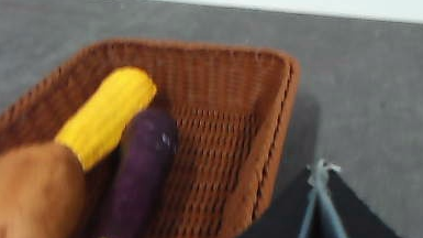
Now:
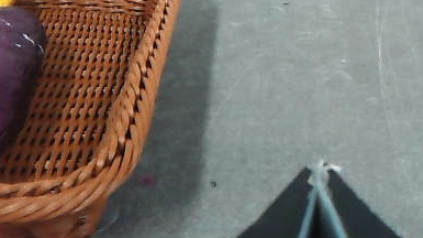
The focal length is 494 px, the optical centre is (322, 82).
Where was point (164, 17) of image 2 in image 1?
[278, 126]
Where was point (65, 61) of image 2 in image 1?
[189, 156]
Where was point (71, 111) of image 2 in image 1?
[193, 205]
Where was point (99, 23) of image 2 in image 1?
[219, 121]
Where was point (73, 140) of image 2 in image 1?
[193, 233]
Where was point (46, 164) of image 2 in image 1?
out of view
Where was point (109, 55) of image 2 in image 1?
[226, 152]
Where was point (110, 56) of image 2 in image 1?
[227, 153]
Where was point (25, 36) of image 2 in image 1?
[163, 137]
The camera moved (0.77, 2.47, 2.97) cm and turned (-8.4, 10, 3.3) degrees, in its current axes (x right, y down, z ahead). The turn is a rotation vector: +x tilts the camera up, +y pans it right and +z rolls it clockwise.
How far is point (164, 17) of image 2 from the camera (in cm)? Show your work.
In image 1: (278, 126)
Lens distortion: small
Corrected for the turn = (278, 126) rotated by (8.4, -10, -3.3) degrees = (190, 59)
Shift in y = 59 − 17 = 42 px
Pixels from centre = 59 − 82 = -23 px
Depth = (focal length × move down − pixels from centre × move ahead) / shift = (494 × 2.47 − (-23) × 2.97) / 42 = (1220.18 − (-68.31)) / 42 = 1288.49 / 42 = 30.7 cm
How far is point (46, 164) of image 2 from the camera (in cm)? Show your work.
In image 1: out of view, so can't triangulate
Depth by eye ≈ 27.5 cm
